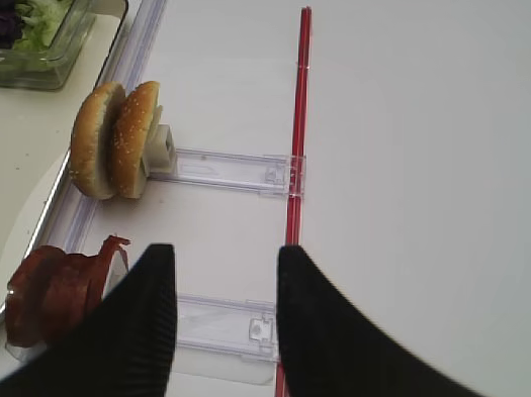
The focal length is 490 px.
Operator: how far is the patties at column 57, row 293 off the gripper centerline, left or right in cm?
Robot: 10.0 cm to the left
Operator: remaining fingertip advance to the patties at column 57, row 293 in cm?
Robot: approximately 14.3 cm
Operator: For alignment with the patties at column 57, row 293, how much vertical motion in the tool frame does the gripper need in cm?
Robot: 11.5 cm down
